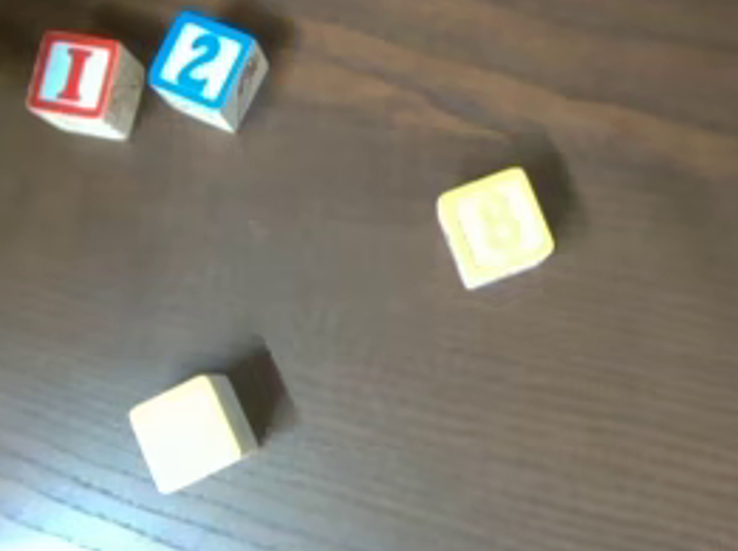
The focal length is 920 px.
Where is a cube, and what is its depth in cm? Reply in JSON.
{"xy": [499, 233], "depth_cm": 29.4}
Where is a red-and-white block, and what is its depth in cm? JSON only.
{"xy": [83, 100], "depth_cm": 32.5}
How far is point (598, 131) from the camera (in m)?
0.323
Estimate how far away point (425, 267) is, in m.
0.326
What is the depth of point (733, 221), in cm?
31.0
